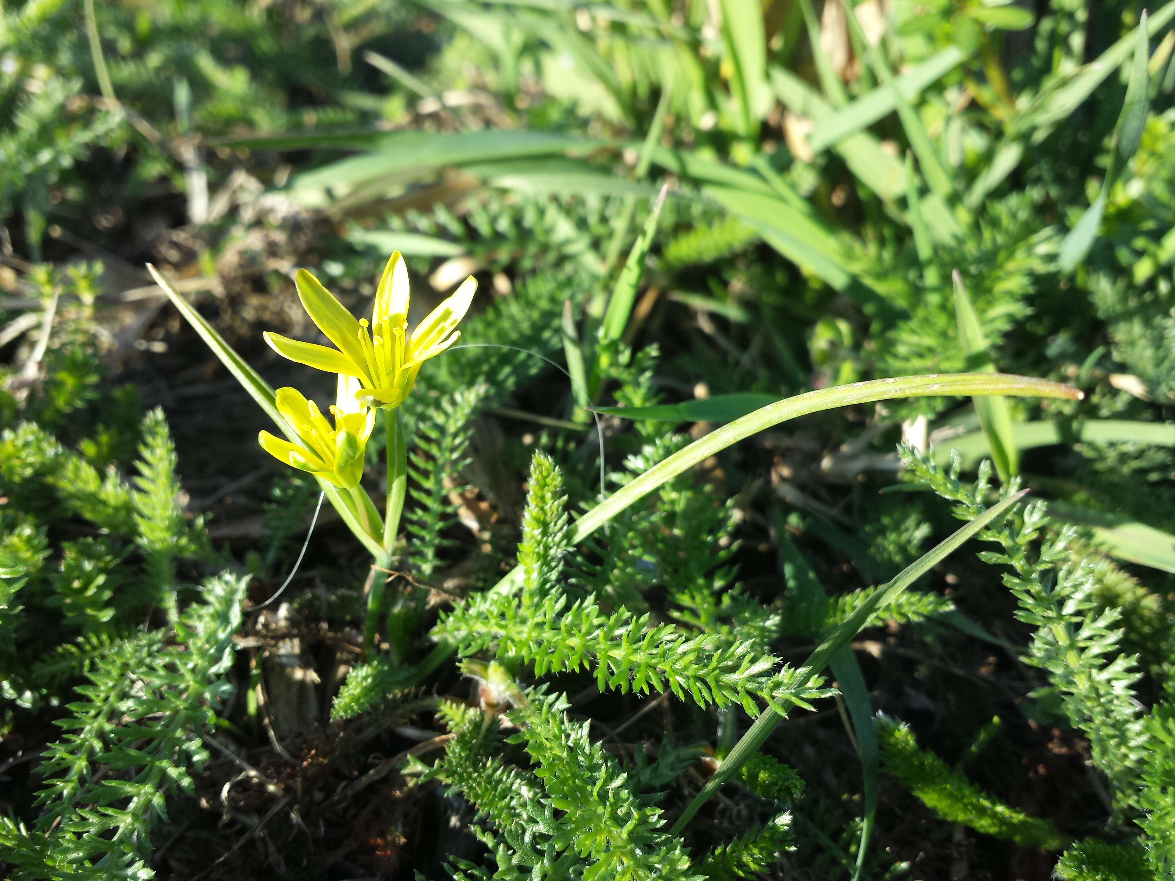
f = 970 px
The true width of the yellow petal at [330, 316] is 0.4 cm.
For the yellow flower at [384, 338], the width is 2.4 cm.
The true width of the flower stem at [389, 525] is 0.2 cm.
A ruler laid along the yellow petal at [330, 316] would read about 1.4 cm.
